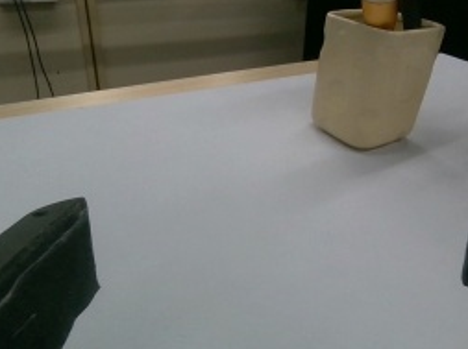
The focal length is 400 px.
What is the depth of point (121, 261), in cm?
24.1
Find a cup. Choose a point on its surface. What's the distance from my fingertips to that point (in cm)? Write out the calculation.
Where the fingertips would meet: at (273, 213), depth ≈ 11.4 cm
Cup: at (374, 80), depth ≈ 33.0 cm
Forward = object depth - fingertip depth = 33.0 - 11.4 = 21.6 cm
Right of the fingertips ≈ 10.2 cm
Down from the fingertips ≈ -9.5 cm
Straight-line distance = √(forward² + right² + down²) = √(21.6² + 10.2² + (-9.5)²) = 25.7 cm
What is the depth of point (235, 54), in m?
1.761
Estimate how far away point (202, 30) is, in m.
1.622
